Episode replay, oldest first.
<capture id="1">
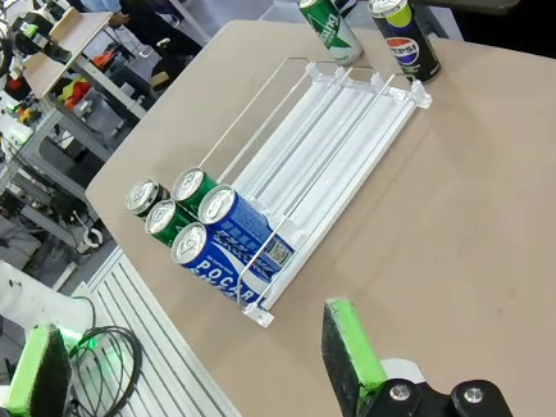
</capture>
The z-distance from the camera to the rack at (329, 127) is 27.4 in.
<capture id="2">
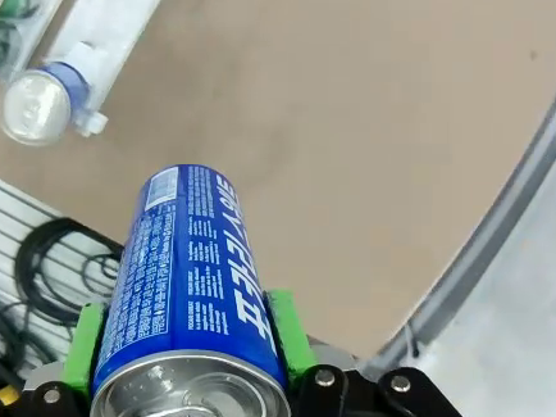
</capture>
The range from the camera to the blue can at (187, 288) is 4.6 in.
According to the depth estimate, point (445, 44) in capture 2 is 18.9 in from the camera.
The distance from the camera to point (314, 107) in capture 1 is 29.3 in.
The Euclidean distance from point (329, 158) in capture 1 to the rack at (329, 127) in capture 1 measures 2.4 in.
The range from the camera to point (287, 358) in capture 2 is 4.5 in.
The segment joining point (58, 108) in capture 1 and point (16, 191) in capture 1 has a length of 29.5 in.
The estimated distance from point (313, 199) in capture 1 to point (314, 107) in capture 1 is 7.4 in.
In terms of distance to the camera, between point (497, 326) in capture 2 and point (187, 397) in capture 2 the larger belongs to point (497, 326) in capture 2.
